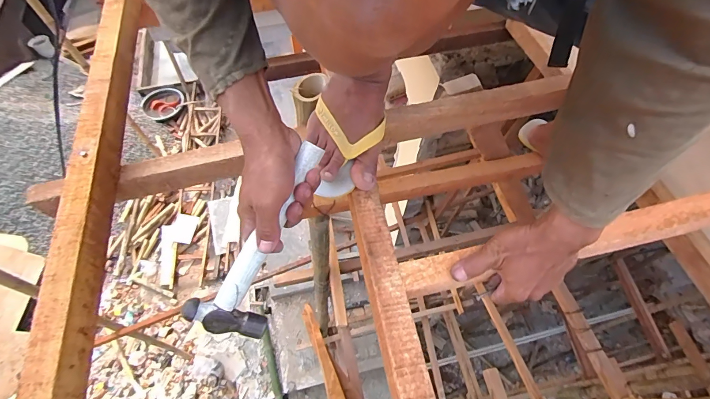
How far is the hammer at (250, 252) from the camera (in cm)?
37.0
